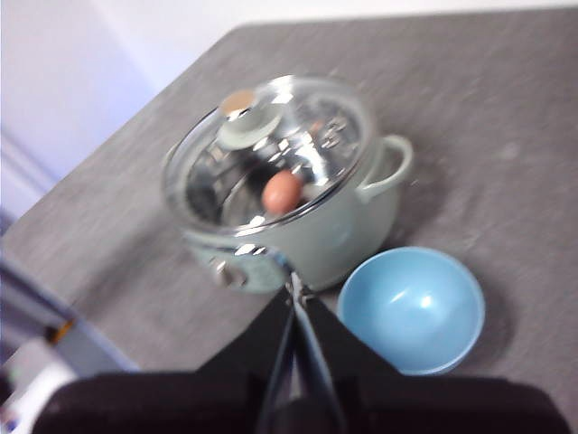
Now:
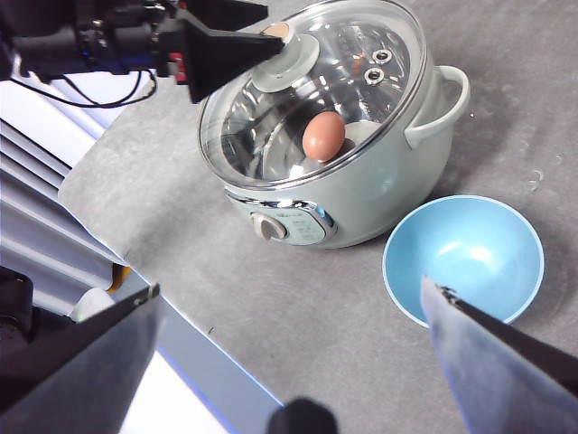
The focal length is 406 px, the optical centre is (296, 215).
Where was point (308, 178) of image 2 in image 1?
[268, 225]
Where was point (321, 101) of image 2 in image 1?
[280, 164]
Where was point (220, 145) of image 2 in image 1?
[183, 195]
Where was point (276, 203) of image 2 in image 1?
[236, 250]
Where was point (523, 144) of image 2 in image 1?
[459, 208]
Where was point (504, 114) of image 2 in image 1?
[441, 182]
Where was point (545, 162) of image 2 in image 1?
[479, 224]
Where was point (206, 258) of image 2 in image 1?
[158, 310]
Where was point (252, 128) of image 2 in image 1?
[215, 183]
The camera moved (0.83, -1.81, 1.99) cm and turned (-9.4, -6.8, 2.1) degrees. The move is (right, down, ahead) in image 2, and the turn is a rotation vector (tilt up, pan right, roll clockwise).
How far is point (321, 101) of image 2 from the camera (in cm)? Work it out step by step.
Same point in image 1: (280, 164)
Lens distortion: small
Corrected for the turn = (280, 164) rotated by (9.4, 6.8, -2.1) degrees = (325, 94)
Parallax in y = 94 − 101 = -7 px, too small to triangulate
Estimated depth ≈ 47.7 cm
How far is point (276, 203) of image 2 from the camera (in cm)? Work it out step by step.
Same point in image 1: (236, 250)
Lens distortion: small
Corrected for the turn = (236, 250) rotated by (9.4, 6.8, -2.1) degrees = (285, 184)
Parallax in y = 184 − 203 = -19 px
Pixels from centre = 184 − 215 = -31 px
Depth = (focal length × move down − pixels from centre × move ahead) ÷ parallax = (406 × (-1.81) − (-31) × 1.99) ÷ (-19) = (-734.86 − (-61.69)) ÷ (-19) = -673.17 ÷ (-19) = 35.4 cm
